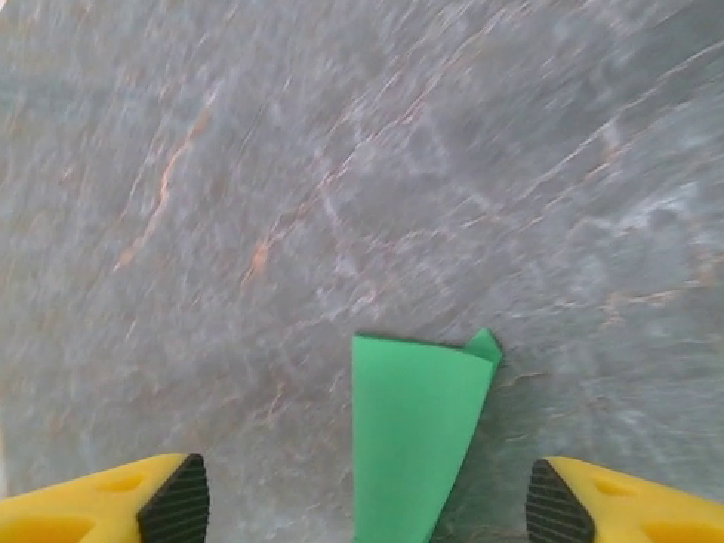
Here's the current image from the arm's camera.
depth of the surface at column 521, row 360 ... 8.6 inches.
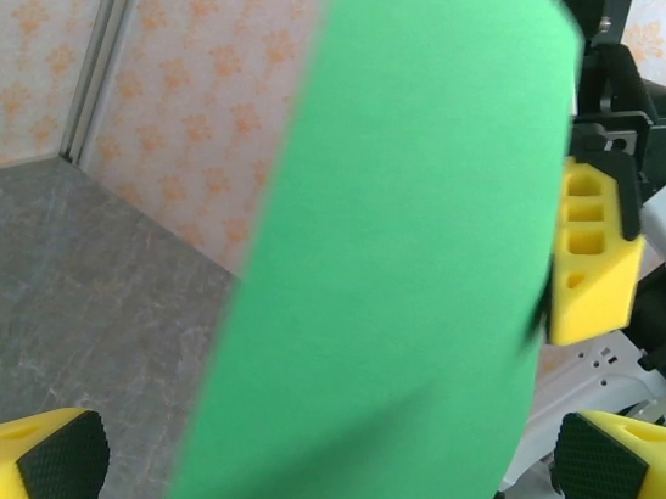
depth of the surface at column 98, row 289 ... 24.5 inches.
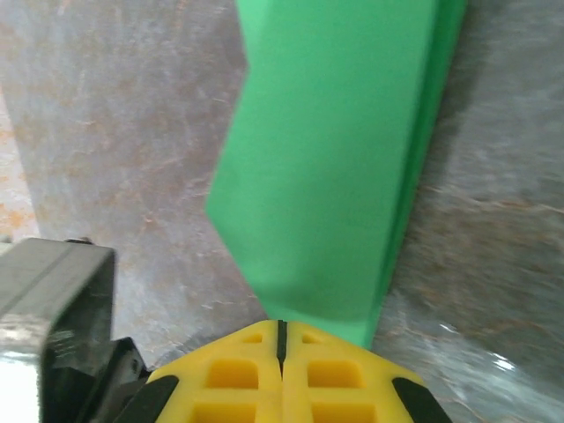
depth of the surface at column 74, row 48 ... 9.7 inches.
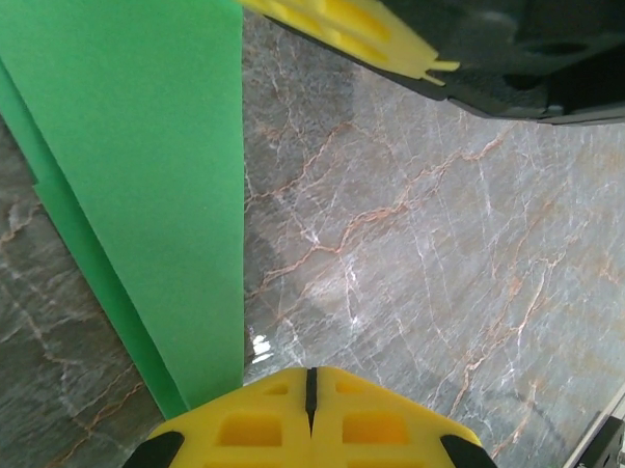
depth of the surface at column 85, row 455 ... 3.0 inches.
